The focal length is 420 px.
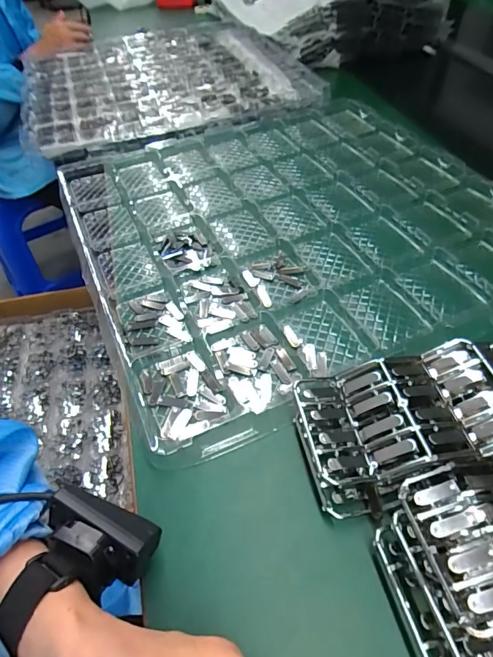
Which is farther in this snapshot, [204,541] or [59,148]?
[59,148]

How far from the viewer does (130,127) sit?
2.183 ft

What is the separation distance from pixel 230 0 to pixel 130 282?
957mm

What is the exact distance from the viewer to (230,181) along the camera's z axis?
602mm

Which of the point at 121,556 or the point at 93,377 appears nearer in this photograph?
the point at 121,556

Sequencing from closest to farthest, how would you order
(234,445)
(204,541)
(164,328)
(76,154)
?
(204,541) < (234,445) < (164,328) < (76,154)

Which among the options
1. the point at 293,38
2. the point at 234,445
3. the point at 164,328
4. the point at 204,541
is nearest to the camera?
the point at 204,541

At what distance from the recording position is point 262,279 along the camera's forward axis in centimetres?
45.9

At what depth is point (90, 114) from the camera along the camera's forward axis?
0.721 meters

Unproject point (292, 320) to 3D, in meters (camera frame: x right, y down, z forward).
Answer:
(0.047, -0.008, 0.421)

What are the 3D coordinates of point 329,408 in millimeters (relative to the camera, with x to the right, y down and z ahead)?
(63, 61, 318)

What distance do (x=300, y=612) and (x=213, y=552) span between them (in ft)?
0.219

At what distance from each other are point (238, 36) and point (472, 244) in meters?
0.776

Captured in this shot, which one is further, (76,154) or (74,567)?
(76,154)

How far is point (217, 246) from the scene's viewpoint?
0.498 m

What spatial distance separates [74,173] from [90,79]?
33.3 cm

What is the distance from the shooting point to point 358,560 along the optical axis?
10.97 inches

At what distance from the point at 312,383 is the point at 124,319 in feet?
0.686

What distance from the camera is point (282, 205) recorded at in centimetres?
55.2

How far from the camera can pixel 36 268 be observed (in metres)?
1.303

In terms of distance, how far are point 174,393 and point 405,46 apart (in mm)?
948

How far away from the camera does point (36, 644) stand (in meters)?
0.205

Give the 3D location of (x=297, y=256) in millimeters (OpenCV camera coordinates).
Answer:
(59, -84, 485)
